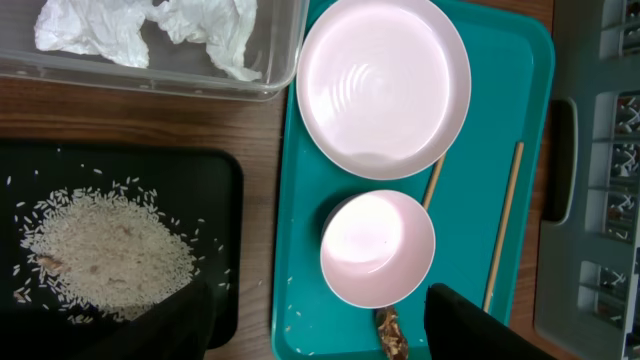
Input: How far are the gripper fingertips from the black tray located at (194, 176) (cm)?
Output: 24.9 centimetres
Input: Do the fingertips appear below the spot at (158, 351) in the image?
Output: No
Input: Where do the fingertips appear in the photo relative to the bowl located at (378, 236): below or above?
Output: Below
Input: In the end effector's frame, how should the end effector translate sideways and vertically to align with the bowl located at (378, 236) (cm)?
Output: Right by 6.3 centimetres, then down by 14.1 centimetres
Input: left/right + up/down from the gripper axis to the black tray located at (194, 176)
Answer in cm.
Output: Left by 12.1 centimetres, then down by 6.0 centimetres
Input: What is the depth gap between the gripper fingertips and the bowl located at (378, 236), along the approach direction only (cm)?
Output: 22.5 centimetres
